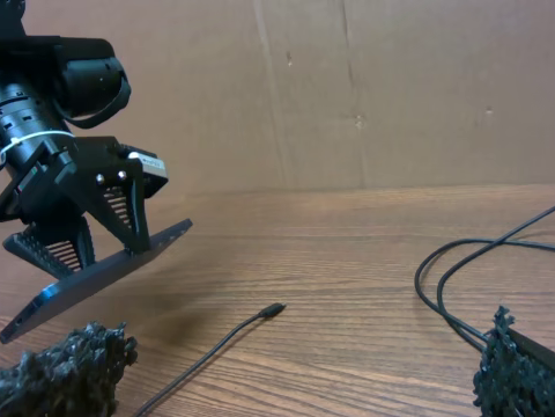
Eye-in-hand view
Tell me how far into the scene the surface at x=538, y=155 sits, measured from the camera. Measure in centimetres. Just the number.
51.0
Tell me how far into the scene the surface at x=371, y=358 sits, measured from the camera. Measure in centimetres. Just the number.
31.5
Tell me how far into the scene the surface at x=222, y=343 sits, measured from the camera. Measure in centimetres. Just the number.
37.4
